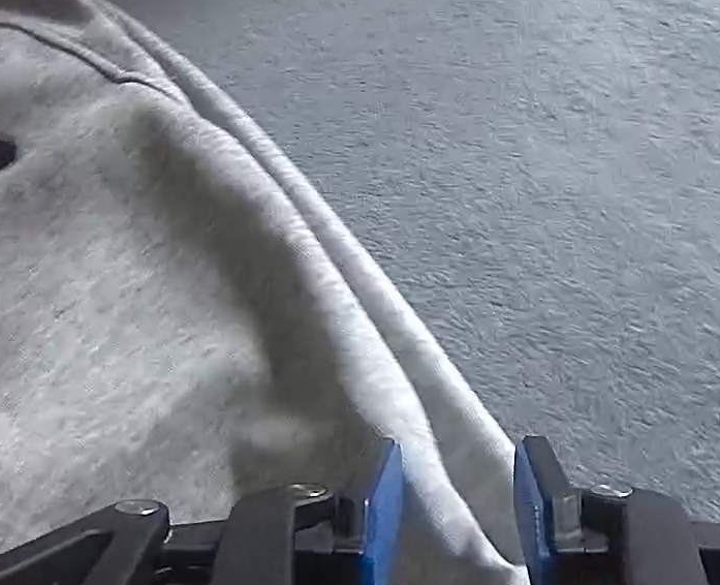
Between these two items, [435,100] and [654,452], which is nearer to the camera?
[654,452]

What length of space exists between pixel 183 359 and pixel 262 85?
129 mm

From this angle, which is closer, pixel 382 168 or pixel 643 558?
pixel 643 558

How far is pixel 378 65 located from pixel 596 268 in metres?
0.11

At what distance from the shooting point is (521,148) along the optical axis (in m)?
0.25

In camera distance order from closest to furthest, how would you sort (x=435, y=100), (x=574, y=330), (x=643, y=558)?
(x=643, y=558), (x=574, y=330), (x=435, y=100)

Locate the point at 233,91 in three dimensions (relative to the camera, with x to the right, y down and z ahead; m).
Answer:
(-0.045, -0.070, 0.266)

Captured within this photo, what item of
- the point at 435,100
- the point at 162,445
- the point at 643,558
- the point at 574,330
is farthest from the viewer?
the point at 435,100

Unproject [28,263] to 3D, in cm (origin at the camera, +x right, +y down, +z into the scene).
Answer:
(-8.7, -0.7, 19.0)

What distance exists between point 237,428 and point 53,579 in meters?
0.09

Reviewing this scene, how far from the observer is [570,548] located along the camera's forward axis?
93mm

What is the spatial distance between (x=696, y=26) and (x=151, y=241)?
24.4 cm

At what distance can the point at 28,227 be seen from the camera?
0.640 feet

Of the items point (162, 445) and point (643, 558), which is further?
point (162, 445)

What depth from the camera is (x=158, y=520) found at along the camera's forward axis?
0.09 meters

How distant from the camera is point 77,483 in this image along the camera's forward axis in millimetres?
156

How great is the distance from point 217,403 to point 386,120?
0.13m

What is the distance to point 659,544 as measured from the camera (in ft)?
0.26

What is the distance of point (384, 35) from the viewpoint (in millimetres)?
287

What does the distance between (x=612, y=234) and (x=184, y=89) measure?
0.501ft

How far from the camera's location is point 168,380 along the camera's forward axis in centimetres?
17.1

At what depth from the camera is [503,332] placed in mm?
211

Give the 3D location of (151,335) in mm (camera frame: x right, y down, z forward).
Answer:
(-49, 10, 179)
